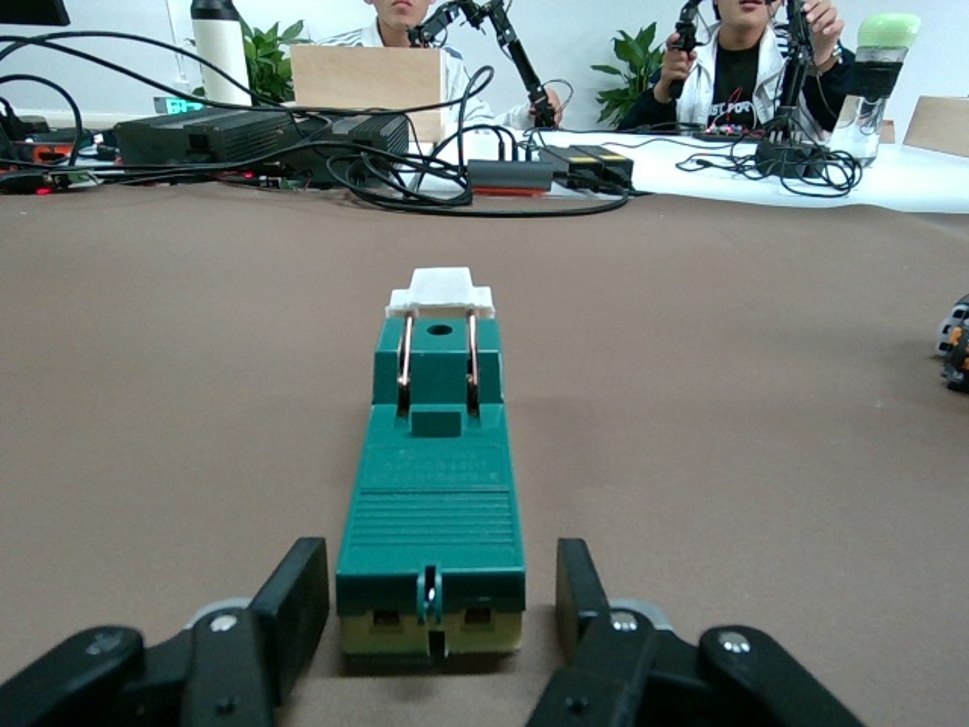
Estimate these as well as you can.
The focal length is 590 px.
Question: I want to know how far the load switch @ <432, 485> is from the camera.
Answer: I'd say 15.6cm.

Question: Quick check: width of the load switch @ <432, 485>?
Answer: My estimate is 4.2cm.

